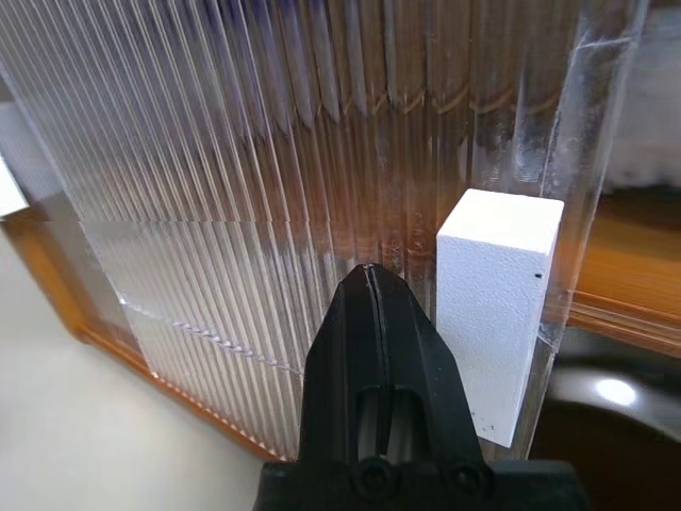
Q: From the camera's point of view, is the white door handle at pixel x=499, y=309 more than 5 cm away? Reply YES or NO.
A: YES
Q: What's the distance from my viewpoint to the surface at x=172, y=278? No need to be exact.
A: about 24 cm
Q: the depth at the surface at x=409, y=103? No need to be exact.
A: about 11 cm
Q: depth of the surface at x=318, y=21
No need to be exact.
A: about 11 cm
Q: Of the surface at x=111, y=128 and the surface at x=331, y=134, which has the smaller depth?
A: the surface at x=331, y=134
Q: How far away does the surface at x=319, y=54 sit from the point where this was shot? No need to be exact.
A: about 12 cm
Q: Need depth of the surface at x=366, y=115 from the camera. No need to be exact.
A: about 12 cm
